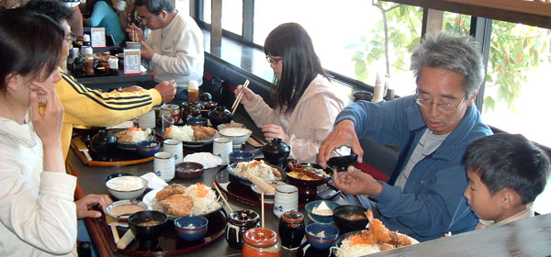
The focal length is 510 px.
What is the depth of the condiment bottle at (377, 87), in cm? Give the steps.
Opposite edges: (381, 73), (375, 102)
Real size ≈ 19.8 cm
Apparent size = √((381 − 375)² + (102 − 73)²) = 30 px
Distance from the camera = focal length × real size / apparent size = 510 × 19.8 / 30 = 336.6 cm
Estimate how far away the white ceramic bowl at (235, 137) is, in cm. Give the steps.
Opposite edges: (218, 132), (251, 132)
Real size ≈ 18.7 cm
Apparent size = 251 − 218 = 33 px
Distance from the camera = focal length × real size / apparent size = 510 × 18.7 / 33 = 289.0 cm
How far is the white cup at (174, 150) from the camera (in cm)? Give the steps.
Opposite edges: (175, 139), (175, 163)
Real size ≈ 12.0 cm
Apparent size = 163 − 139 = 24 px
Distance from the camera = focal length × real size / apparent size = 510 × 12.0 / 24 = 255.0 cm
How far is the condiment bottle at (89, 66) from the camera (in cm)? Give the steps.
Opposite edges: (89, 54), (89, 76)
Real size ≈ 18.3 cm
Apparent size = 76 − 54 = 22 px
Distance from the camera = focal length × real size / apparent size = 510 × 18.3 / 22 = 424.2 cm
